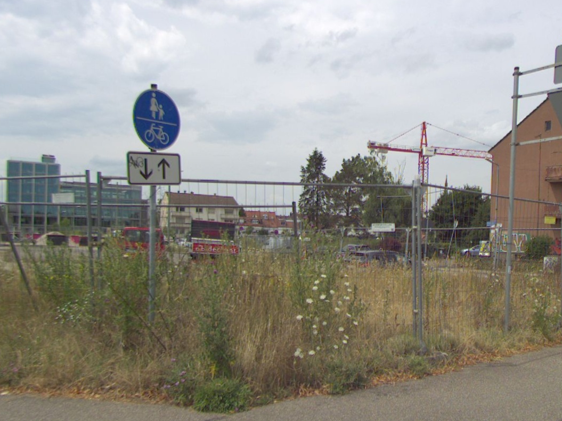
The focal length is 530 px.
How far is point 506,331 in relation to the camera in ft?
21.8

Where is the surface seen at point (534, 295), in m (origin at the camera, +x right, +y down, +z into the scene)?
(3.71, 1.19, 7.32)

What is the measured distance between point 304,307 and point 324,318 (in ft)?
2.24

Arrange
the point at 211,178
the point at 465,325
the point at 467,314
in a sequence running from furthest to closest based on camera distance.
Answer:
the point at 467,314
the point at 465,325
the point at 211,178

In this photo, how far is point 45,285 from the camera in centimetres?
748

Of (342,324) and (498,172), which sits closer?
(342,324)

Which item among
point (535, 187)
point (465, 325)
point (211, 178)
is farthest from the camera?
point (535, 187)

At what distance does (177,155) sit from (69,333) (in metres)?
2.07

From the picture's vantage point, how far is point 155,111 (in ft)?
19.2

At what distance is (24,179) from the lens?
6319 mm

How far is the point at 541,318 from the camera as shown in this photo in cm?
708

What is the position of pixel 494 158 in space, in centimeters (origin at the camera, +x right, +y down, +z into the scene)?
(1463, -347, 3512)

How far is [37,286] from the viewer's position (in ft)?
21.6

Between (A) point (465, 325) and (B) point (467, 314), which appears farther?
(B) point (467, 314)

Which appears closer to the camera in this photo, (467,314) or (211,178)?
(211,178)

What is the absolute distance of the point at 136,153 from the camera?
18.2 ft

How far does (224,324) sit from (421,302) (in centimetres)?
236

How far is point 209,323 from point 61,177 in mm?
2283

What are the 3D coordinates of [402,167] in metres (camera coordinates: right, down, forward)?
(15.70, -5.32, 67.05)

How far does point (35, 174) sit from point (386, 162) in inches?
2487

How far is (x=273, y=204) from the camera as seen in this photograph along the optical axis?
5.91 metres

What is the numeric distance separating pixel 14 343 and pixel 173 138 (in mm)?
2570

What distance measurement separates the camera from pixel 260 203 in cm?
594
